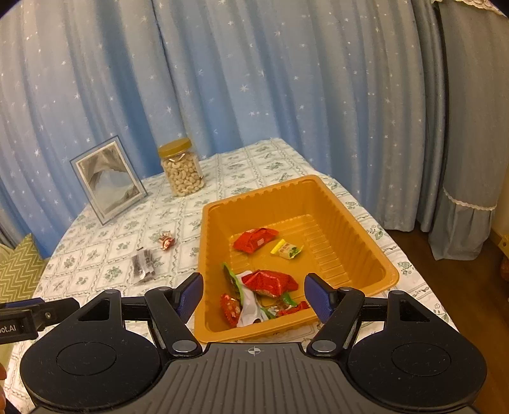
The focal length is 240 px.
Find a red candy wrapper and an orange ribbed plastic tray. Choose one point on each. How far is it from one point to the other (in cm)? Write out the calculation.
Red candy wrapper: pixel (253, 239), depth ≈ 38.0 cm
Orange ribbed plastic tray: pixel (310, 217), depth ≈ 42.3 cm
Difference in the image plane ≈ 10.8 cm
Depth difference = 42.3 - 38.0 = 4.3 cm
Distance = √(difference in the image plane² + depth difference²) = √(10.8² + 4.3²) = 11.6 cm
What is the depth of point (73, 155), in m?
0.774
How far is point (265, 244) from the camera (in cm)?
39.6
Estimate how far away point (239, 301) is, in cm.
28.8
